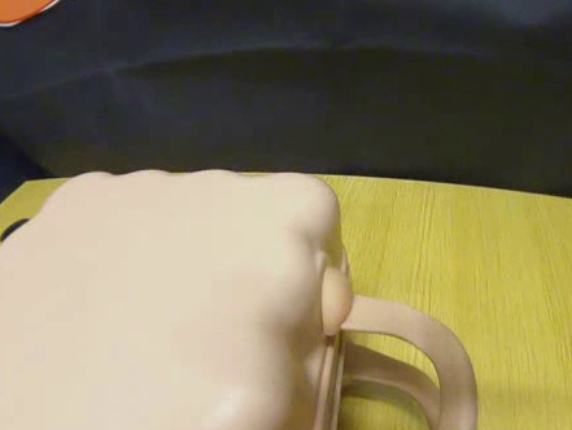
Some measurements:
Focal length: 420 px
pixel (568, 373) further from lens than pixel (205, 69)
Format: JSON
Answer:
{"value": false}
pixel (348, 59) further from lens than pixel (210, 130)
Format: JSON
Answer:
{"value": false}
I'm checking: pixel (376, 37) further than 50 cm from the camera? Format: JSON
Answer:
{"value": false}
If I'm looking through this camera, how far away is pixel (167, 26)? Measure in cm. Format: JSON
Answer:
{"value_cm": 41.8}
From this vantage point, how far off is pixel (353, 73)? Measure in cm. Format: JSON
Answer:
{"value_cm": 39.7}
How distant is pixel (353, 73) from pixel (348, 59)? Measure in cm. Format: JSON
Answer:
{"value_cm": 1.8}
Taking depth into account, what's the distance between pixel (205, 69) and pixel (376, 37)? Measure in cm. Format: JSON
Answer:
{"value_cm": 18.8}
